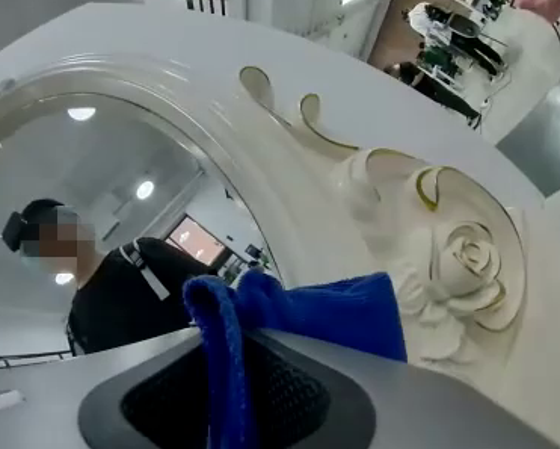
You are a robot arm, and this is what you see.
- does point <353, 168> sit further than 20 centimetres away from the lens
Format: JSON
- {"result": false}
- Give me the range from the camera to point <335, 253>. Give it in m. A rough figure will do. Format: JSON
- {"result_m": 0.13}
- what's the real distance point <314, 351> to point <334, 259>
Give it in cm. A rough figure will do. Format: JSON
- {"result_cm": 6}
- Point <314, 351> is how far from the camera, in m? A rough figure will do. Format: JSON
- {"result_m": 0.08}
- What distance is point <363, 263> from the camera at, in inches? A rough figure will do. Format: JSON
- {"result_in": 5}
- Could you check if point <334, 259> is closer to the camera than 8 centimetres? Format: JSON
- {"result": false}
